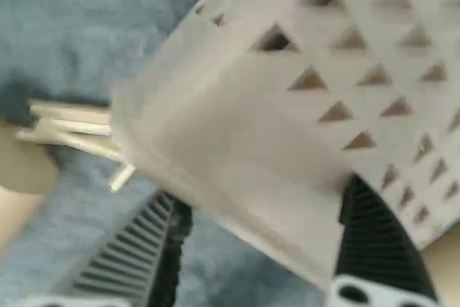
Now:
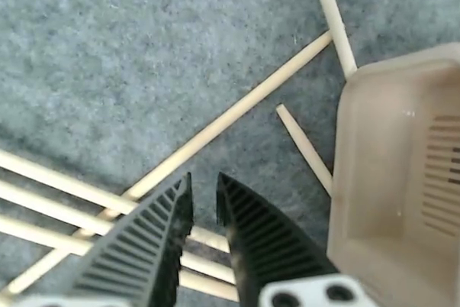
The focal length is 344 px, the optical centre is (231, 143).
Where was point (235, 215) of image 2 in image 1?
on the gripper
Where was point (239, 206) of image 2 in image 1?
on the gripper
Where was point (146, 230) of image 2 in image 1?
on the gripper
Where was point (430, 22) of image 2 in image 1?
out of view
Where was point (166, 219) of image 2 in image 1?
on the gripper
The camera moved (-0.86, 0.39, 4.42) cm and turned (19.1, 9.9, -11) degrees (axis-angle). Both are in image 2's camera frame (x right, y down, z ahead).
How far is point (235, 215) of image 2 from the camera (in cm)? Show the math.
In image 1: it moves with the camera, so can't triangulate
Depth by eye: about 10.5 cm
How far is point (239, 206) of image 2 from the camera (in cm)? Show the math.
In image 1: it moves with the camera, so can't triangulate
Depth by eye: about 10.9 cm
